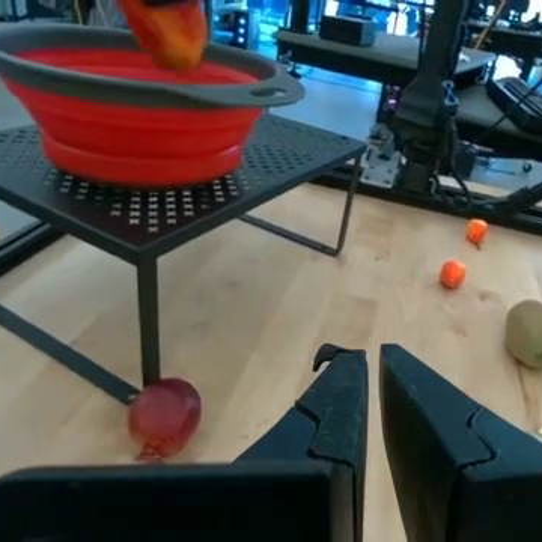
What's the minimum gripper opening that fits around the fruit at pixel (164, 407)?
around 4.5 cm
Is the kiwi at pixel (533, 328) nearer the camera than the fruit at pixel (164, 407), or is it the reverse?
the fruit
distance camera the red bowl at pixel (121, 143)
around 29.4 cm
